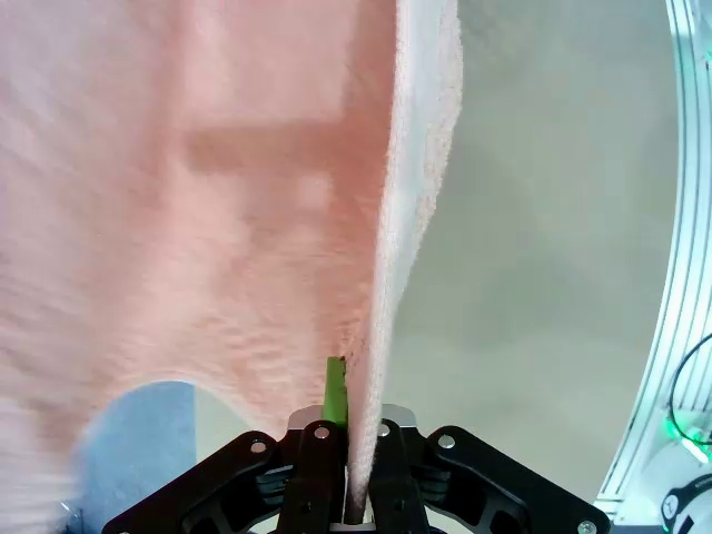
Operator: Tell me the distance from the camera to the point at x=620, y=117.
Robot: 15 inches
Operator: the depth at the point at x=520, y=109?
Robot: 16 inches
Operator: How far off is the point at x=652, y=130 from whoever took this picture?
Robot: 14 inches
Operator: Camera-to-point at x=518, y=346 range?
Robot: 17 inches
